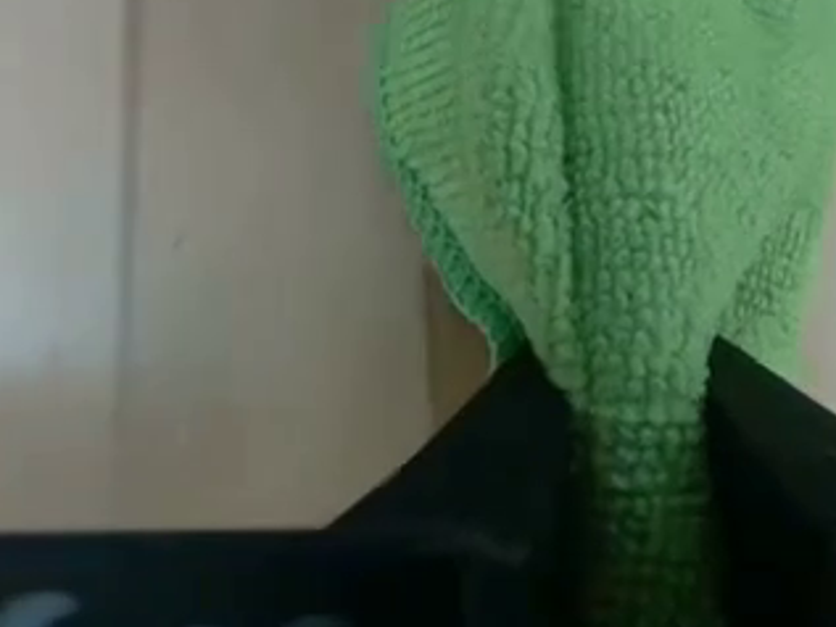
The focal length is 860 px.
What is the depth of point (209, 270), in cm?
12.4
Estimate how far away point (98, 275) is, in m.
0.119
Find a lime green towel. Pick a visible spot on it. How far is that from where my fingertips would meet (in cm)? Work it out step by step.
Where the fingertips would meet: pixel (614, 361), depth ≈ 11.0 cm
Lime green towel: pixel (618, 40), depth ≈ 10.3 cm
Forward = object depth − fingertip depth = 10.3 − 11.0 = -0.7 cm
Right of the fingertips ≈ 0.0 cm
Down from the fingertips ≈ -4.0 cm
Straight-line distance = √(forward² + right² + down²) = √((-0.7)² + 0.0² + (-4.0)²) = 4.1 cm
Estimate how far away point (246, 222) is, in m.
0.126
